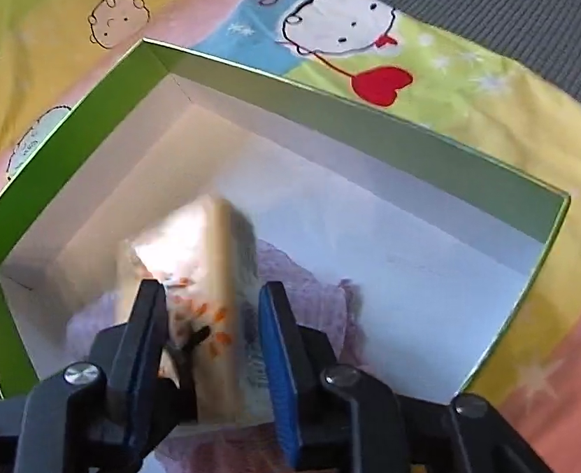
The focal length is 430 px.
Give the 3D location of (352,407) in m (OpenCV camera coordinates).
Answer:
(0.013, 0.033, 0.078)

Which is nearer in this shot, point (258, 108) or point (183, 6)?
point (258, 108)

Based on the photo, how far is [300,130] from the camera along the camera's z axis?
8.62 inches

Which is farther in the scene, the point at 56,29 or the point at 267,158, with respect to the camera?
the point at 56,29

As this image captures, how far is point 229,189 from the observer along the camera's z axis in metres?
0.257

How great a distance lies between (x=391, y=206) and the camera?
21.2 cm

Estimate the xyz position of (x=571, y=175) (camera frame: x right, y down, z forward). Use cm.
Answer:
(15.0, -2.6, 19.0)

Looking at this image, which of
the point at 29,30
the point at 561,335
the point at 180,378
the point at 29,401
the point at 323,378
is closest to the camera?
the point at 29,401

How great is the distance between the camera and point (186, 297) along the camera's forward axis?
0.407 feet

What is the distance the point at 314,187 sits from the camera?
236 millimetres

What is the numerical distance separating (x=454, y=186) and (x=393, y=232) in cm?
5.1

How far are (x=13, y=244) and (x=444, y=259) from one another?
0.878ft

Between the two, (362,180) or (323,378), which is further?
(362,180)

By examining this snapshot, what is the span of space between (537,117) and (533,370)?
5.44 inches

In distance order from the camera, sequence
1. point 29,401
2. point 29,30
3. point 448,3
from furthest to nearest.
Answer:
point 29,30
point 448,3
point 29,401

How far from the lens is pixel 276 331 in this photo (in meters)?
0.101

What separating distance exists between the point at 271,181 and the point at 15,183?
16.8cm

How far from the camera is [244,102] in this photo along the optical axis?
0.785ft

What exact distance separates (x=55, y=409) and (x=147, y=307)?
0.041 meters

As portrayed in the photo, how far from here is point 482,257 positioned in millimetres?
183

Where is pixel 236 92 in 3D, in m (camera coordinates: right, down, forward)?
(-0.029, -0.081, 0.232)

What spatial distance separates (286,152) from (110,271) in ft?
0.445

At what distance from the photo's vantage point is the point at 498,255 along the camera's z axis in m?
0.173
